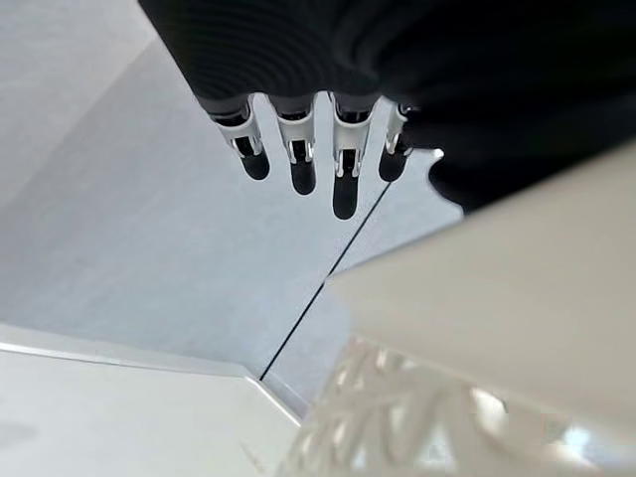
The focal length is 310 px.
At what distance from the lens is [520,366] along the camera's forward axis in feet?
0.572

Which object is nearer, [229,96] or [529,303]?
[229,96]

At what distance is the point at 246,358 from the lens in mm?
554

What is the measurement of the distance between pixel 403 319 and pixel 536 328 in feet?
0.288

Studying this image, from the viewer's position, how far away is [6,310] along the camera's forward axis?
2.274 feet

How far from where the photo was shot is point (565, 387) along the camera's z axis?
0.170m

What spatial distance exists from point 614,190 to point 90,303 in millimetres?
805

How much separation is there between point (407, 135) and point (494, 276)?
100 mm

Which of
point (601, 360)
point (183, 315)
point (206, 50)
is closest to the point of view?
point (206, 50)

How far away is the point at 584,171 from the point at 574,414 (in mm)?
177

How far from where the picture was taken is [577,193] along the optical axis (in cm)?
7.7

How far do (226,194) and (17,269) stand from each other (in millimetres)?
536

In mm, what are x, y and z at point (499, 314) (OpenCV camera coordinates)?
(87, 29, 157)

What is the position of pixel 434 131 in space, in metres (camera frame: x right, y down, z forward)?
(0.025, -0.029, 0.072)

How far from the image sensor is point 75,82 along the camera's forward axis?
0.798 meters

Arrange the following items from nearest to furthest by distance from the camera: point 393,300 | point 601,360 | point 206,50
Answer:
1. point 206,50
2. point 601,360
3. point 393,300

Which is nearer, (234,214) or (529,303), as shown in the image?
(529,303)

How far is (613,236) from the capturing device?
0.097m

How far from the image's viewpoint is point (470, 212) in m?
0.092

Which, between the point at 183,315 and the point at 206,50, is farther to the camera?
the point at 183,315

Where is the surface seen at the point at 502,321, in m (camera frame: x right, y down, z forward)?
(0.090, 0.033, 0.158)

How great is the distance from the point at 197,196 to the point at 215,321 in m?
0.289

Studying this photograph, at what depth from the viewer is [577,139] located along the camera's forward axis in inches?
2.38
